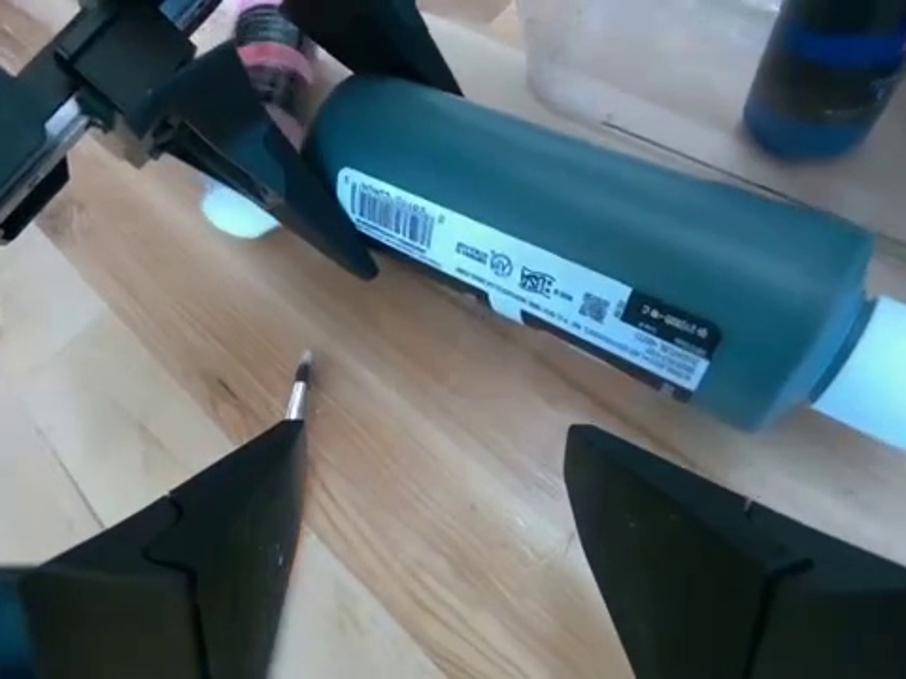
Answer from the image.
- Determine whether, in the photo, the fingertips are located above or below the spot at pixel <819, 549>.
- The fingertips appear above the spot at pixel <819, 549> in the photo.
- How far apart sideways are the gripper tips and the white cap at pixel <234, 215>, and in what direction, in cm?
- 6.2 centimetres left, roughly.
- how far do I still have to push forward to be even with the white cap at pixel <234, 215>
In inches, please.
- The white cap at pixel <234, 215>: 4.7 inches.
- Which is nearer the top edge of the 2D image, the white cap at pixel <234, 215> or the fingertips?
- The white cap at pixel <234, 215> is closer to the top edge than the fingertips.
